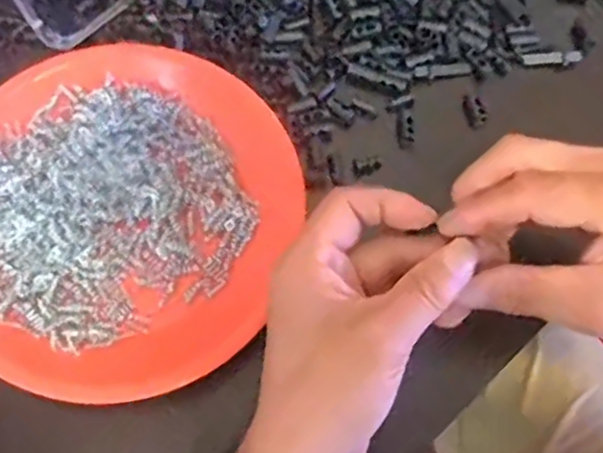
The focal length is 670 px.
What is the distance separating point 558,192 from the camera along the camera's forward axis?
285 millimetres

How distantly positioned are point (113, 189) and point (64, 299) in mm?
65

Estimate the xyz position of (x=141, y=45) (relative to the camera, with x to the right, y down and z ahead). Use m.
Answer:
(-0.092, -0.103, 0.384)

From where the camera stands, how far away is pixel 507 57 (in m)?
0.413

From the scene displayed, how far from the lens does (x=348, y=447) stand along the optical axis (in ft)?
0.902

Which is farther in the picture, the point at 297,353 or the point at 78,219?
the point at 78,219

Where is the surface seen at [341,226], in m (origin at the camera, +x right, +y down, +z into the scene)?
(0.018, 0.000, 0.302)

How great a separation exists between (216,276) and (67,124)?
0.121m

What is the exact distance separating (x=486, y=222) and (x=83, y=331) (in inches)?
8.20

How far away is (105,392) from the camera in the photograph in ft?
1.068

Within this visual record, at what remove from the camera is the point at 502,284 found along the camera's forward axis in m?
0.302

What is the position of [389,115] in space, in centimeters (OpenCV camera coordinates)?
(5.3, -6.6, 40.6)

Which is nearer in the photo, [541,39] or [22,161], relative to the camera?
[22,161]

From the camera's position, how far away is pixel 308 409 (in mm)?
276

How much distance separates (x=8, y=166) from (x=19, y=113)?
1.28 inches

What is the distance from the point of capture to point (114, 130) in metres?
0.376

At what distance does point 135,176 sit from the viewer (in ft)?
1.213

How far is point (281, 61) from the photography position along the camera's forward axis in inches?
15.91

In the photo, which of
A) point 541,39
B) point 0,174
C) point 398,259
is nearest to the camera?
point 398,259

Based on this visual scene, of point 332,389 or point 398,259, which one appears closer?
point 332,389

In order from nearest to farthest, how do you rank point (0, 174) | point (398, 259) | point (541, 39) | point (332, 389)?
point (332, 389)
point (398, 259)
point (0, 174)
point (541, 39)

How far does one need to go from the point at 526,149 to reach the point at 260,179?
0.467ft

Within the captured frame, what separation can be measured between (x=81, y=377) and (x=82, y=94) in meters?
0.160
